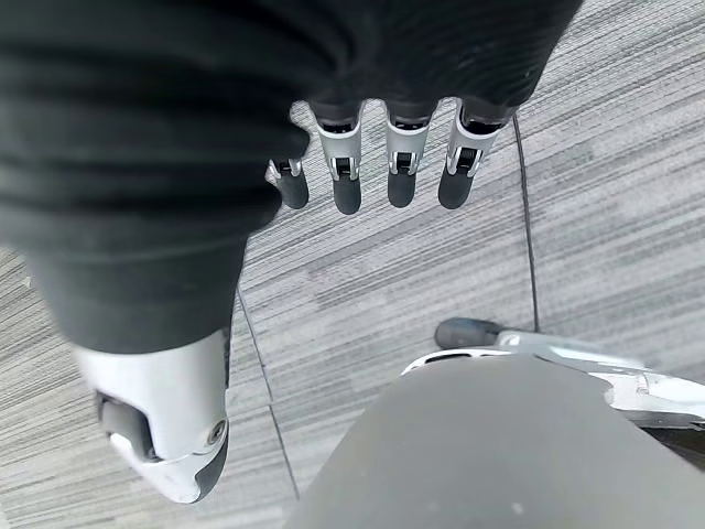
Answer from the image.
What distance is there between point (338, 118) and point (280, 499), in centimetres?
Answer: 75.1
does the camera sit more than 5 cm from point (338, 118)
Answer: Yes
What depth would a depth sensor at the camera report for point (539, 474), in centimetres?
Answer: 15.1
Could you figure out which of point (543, 463) and point (636, 495) is farther away?
Answer: point (543, 463)
Estimate the distance between the camera and point (375, 273). Use centimetres.
Answer: 62.8
Could you tell me how far apart point (636, 495) and point (111, 132) really are, in centimetres?
Answer: 19.9
